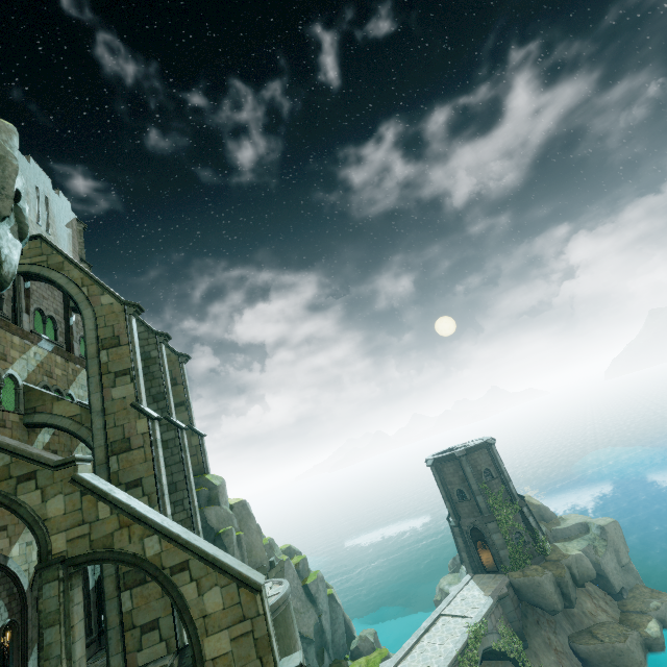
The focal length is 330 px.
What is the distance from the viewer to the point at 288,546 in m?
27.2

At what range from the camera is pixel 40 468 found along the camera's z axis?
36.7 feet

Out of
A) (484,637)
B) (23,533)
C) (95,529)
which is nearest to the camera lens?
(95,529)

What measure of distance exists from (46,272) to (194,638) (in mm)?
18950

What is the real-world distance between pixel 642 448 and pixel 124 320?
104 metres

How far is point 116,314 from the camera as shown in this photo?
1784 cm

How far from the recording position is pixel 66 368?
65.0ft

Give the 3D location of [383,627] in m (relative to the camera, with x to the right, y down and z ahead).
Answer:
(5.66, 33.68, 38.16)

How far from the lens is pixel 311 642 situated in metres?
22.2

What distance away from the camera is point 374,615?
46594 mm

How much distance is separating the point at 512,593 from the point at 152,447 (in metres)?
28.5

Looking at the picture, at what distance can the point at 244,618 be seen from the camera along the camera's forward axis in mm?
10172

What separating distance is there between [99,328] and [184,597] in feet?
44.2

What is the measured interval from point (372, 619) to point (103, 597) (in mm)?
45966

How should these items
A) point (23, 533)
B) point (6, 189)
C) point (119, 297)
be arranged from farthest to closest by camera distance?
point (119, 297)
point (23, 533)
point (6, 189)

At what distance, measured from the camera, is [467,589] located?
88.6 feet

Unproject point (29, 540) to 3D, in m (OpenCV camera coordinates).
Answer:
(-12.86, 8.76, 14.12)

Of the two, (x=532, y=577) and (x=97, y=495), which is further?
(x=532, y=577)

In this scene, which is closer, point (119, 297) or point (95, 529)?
point (95, 529)

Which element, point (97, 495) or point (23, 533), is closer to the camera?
point (97, 495)

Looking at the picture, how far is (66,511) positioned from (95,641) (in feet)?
34.8

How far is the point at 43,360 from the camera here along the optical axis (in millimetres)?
18016

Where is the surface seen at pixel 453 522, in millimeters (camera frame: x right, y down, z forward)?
(11133, 17494, 30844)
